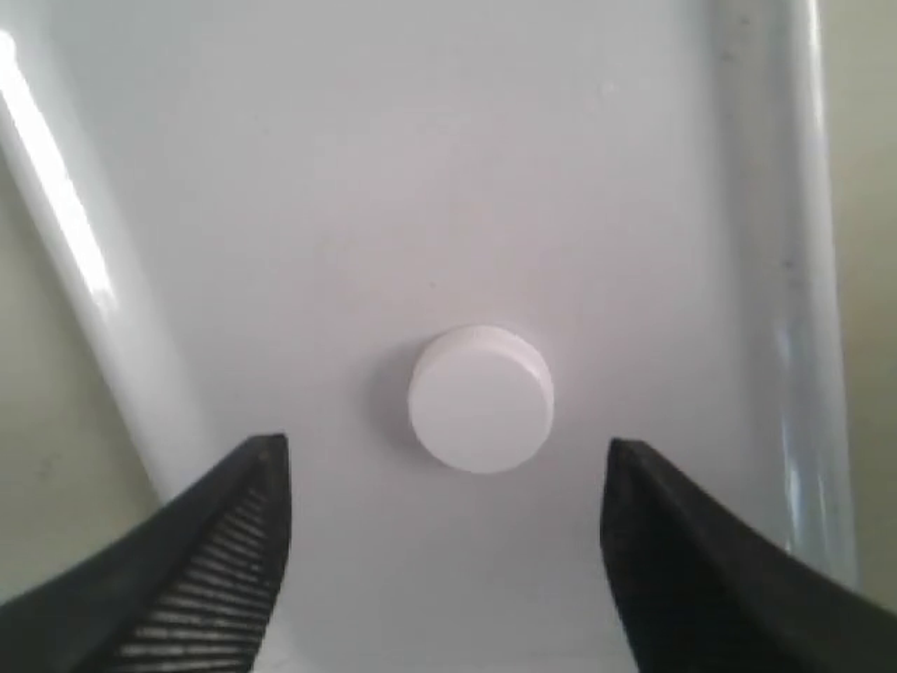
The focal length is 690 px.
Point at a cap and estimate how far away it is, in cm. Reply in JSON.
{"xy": [482, 398], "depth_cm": 18.1}
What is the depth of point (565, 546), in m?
0.208
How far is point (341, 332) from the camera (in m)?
0.192
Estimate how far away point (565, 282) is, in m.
0.179
